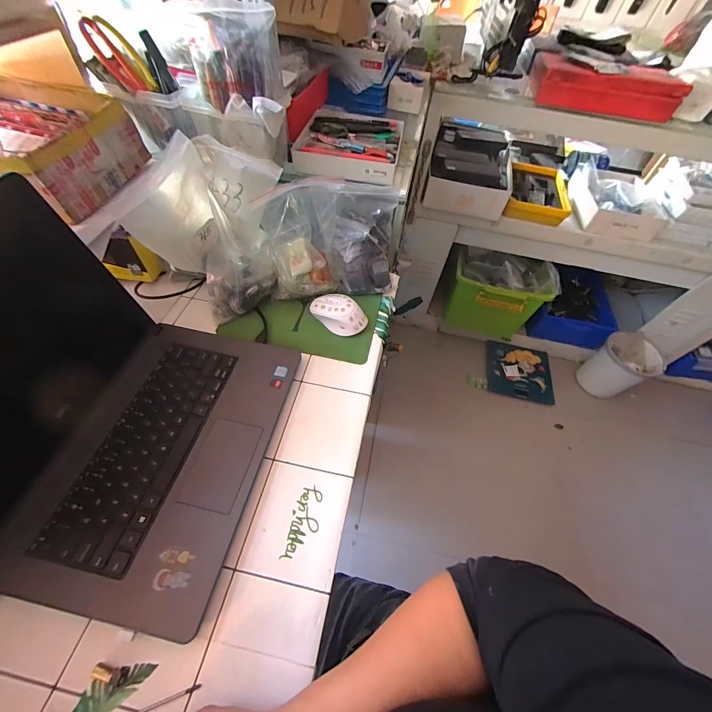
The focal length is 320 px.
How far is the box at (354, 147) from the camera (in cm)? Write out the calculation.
Endpoints: (292, 146), (397, 163)
Physical span ≈ 18.8 cm
Apparent span = √((397 - 292)² + (163 - 146)²) = 106 px
Depth = focal length · physical span / apparent span = 320 · 18.8 / 106 = 56.8 cm
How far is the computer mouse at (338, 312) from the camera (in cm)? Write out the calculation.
Endpoints: (320, 296), (360, 333)
Physical span ≈ 9.2 cm
Apparent span = √((360 - 320)² + (333 - 296)²) = 54 px
Depth = focal length · physical span / apparent span = 320 · 9.2 / 54 = 54.5 cm
